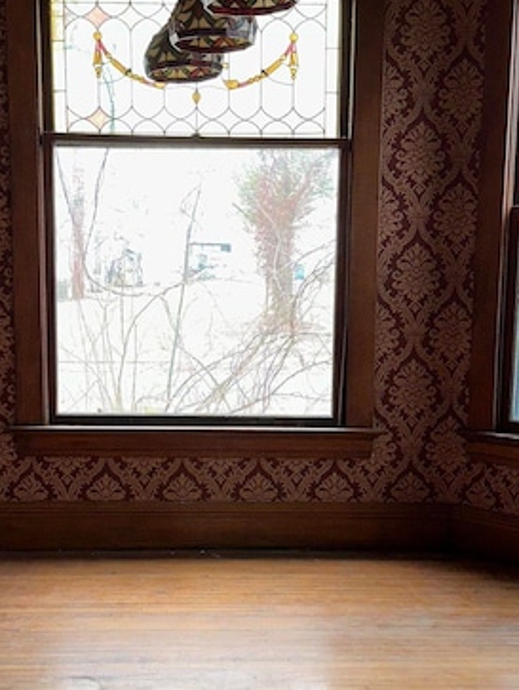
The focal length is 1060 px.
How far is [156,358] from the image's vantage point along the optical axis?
484 centimetres

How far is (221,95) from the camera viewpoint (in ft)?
15.5

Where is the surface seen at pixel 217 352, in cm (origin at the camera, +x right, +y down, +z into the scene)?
(-19, 4, 486)

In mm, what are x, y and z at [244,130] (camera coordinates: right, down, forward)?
(-70, -947, 4732)

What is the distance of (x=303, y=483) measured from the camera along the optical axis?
16.1ft

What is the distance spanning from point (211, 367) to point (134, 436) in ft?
1.56

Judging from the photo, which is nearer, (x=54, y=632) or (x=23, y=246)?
(x=54, y=632)

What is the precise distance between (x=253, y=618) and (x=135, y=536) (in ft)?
3.41

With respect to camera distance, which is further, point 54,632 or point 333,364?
point 333,364

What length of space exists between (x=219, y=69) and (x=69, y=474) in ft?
7.79

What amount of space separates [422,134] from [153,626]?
2439 millimetres

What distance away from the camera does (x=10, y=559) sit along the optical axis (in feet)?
15.5

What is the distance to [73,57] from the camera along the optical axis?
4710 millimetres

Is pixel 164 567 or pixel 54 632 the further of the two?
pixel 164 567

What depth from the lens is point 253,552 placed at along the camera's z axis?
4892mm

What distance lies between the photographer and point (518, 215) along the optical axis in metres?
4.65

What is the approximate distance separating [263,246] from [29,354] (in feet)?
3.83

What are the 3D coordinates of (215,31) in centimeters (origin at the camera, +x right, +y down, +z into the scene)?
(-11, -79, 271)

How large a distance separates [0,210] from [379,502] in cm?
218

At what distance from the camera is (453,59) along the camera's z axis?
474 cm

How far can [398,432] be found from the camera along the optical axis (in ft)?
16.1
